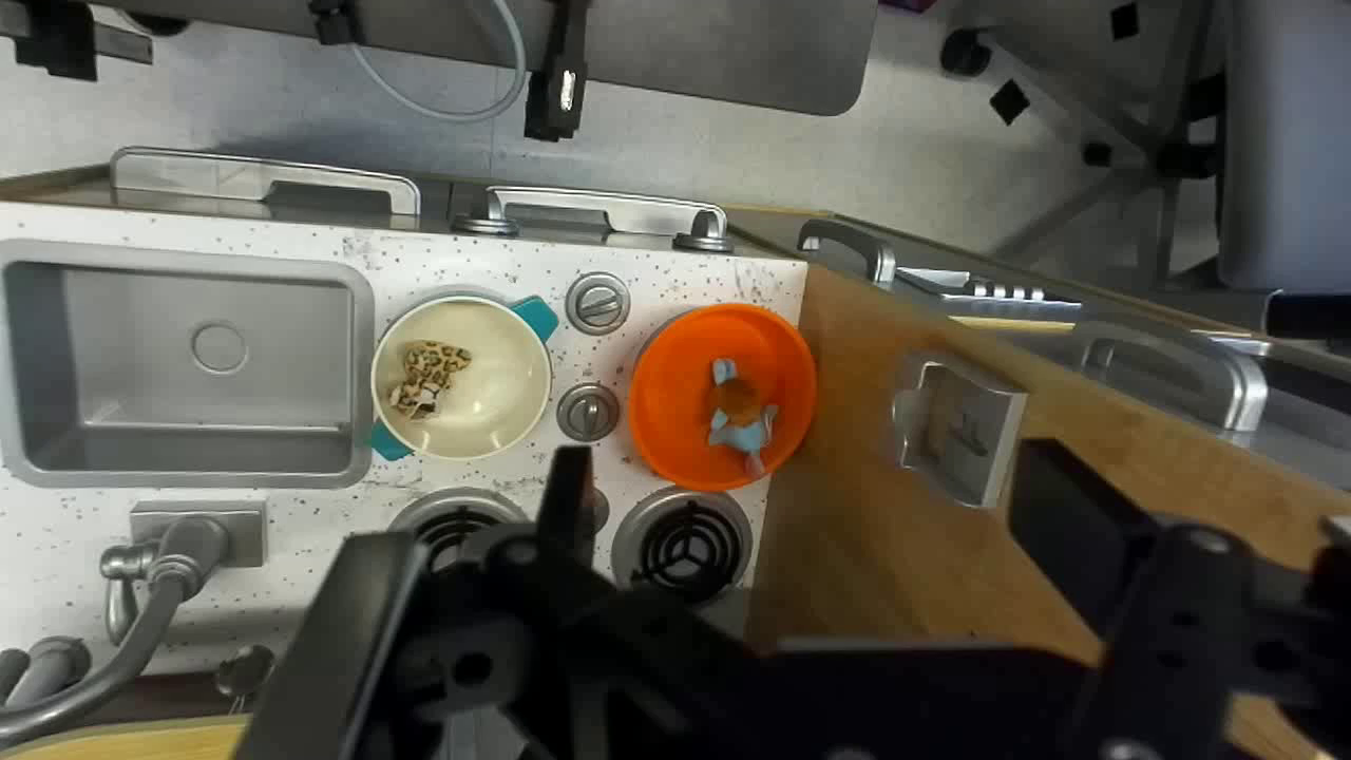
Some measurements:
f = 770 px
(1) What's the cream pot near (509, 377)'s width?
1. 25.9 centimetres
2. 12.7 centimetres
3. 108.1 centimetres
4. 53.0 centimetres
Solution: 2
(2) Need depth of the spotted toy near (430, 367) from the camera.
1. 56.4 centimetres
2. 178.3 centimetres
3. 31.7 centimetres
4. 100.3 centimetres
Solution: 1
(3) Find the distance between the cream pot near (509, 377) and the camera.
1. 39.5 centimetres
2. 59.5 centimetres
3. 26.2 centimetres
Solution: 2
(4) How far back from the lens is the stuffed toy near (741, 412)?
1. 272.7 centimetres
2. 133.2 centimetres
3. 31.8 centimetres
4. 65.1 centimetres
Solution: 4
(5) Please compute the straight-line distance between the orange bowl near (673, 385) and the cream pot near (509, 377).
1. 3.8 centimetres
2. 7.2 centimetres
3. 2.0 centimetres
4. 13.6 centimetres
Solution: 4
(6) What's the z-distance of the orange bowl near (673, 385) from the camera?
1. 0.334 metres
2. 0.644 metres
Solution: 2
